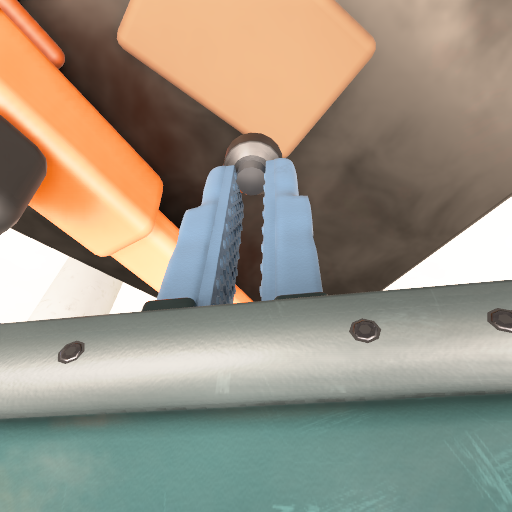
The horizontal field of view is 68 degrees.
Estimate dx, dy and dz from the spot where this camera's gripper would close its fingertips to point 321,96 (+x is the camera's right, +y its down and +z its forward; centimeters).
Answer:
(4.5, -7.9, 10.2)

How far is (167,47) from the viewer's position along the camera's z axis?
23.7cm

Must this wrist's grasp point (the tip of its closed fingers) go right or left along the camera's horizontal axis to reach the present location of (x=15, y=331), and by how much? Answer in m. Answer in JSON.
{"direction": "left", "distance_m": 0.046}

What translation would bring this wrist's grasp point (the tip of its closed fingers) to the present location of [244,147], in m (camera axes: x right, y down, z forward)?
(-0.004, -0.013, -0.007)

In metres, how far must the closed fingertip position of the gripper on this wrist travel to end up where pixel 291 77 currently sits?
0.13

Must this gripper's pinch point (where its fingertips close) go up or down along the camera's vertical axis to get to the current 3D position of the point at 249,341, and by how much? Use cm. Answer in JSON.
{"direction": "down", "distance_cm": 4.2}

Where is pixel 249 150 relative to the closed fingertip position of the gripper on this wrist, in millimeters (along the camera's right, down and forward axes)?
(-2, -12, -8)

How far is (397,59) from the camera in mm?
256

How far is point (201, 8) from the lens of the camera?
22.3 centimetres

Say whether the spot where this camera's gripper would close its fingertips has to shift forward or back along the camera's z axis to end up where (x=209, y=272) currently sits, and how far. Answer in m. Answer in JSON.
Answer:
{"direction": "back", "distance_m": 0.053}

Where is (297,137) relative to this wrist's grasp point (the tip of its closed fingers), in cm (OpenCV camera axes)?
(3.1, -5.7, 12.2)

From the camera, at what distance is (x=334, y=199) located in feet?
1.08

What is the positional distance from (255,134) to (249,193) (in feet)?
0.08

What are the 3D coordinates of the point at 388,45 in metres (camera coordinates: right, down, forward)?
(0.088, -0.140, 0.251)

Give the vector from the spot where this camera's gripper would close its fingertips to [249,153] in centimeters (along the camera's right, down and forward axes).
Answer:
(-0.2, -1.0, -0.8)

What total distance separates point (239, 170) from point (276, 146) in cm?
2.0

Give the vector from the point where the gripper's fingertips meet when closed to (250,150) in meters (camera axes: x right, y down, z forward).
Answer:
(-0.001, -0.012, -0.008)

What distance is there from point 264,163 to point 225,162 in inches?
0.63

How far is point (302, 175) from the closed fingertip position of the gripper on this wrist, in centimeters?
17.4

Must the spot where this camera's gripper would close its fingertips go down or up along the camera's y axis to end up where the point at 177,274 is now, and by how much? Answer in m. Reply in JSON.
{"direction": "down", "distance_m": 0.033}
